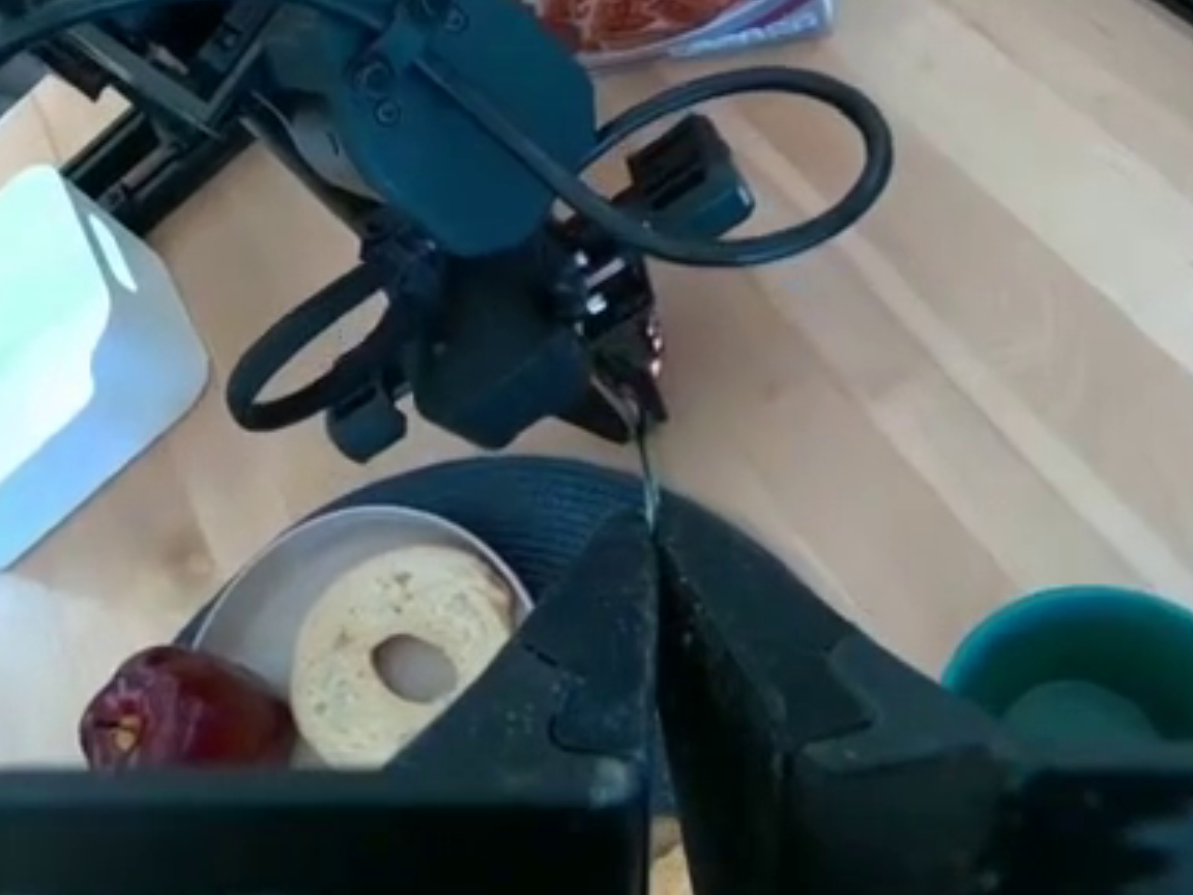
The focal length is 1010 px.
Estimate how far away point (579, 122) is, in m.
0.262
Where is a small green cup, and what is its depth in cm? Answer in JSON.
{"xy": [1101, 666], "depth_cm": 30.0}
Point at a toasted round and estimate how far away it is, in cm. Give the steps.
Position in the image: (430, 595)
Edge pixels: (303, 734), (477, 560)
Size in the image = √((477 - 303)² + (734 - 560)²) = 246 px
Real size ≈ 10.2 cm
Depth = focal length · real size / size in the image = 1010 · 10.2 / 246 = 41.9 cm
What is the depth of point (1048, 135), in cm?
40.4
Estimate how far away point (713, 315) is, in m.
0.437
